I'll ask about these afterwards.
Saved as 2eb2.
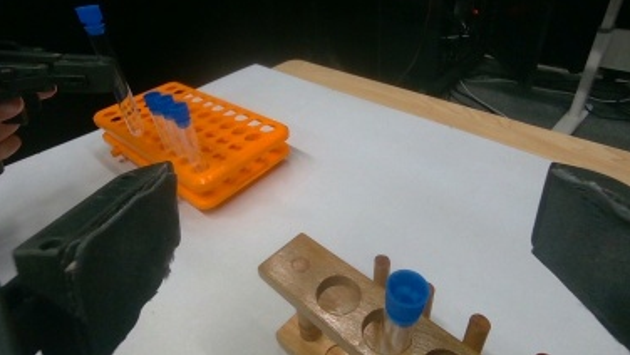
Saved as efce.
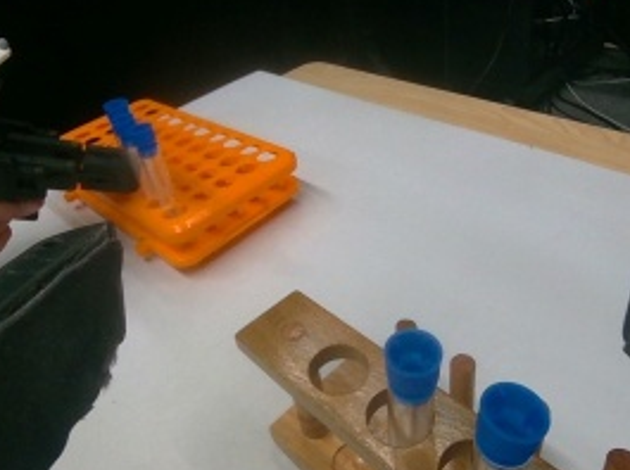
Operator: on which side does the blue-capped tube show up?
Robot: right
